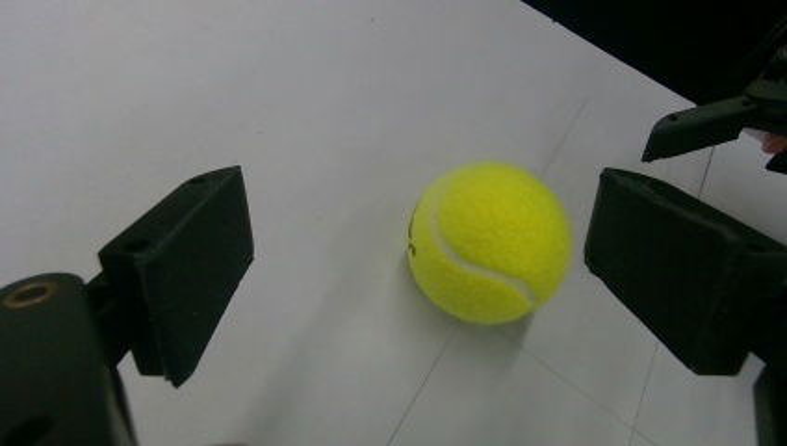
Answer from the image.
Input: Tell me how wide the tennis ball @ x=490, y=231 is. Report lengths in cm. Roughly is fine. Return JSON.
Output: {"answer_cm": 6}
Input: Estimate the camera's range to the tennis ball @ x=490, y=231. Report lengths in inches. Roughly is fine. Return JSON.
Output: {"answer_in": 6}
